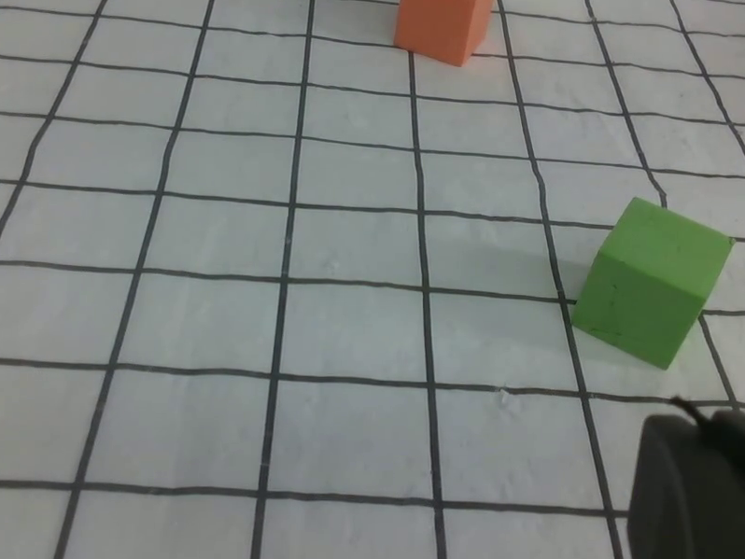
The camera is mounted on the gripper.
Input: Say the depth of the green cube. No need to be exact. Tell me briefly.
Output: Roughly 10 inches.
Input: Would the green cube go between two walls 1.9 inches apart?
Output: yes
